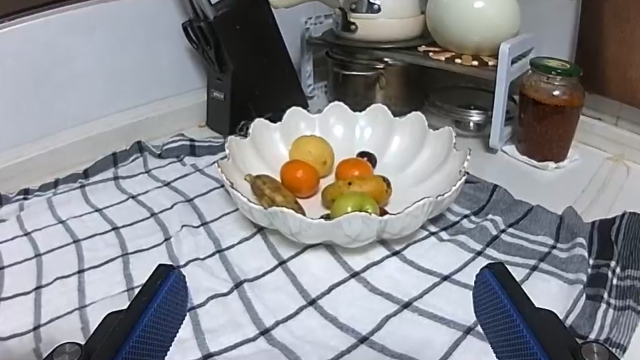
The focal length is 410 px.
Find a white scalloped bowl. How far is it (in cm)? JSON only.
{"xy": [410, 148], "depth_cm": 55.4}
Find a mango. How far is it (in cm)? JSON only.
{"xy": [364, 187], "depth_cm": 43.5}
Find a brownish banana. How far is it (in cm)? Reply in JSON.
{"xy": [273, 191], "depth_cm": 44.1}
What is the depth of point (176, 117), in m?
0.70
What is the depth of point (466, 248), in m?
0.41
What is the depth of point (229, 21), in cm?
59.8
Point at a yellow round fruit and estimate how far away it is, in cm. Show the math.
Position in the image: (311, 154)
Endpoints: (293, 141), (333, 163)
Size in the image = √((333 - 293)² + (163 - 141)²) = 46 px
Physical size ≈ 5.7 cm
Distance from the camera = focal length × physical size / size in the image = 410 × 5.7 / 46 = 50.8 cm
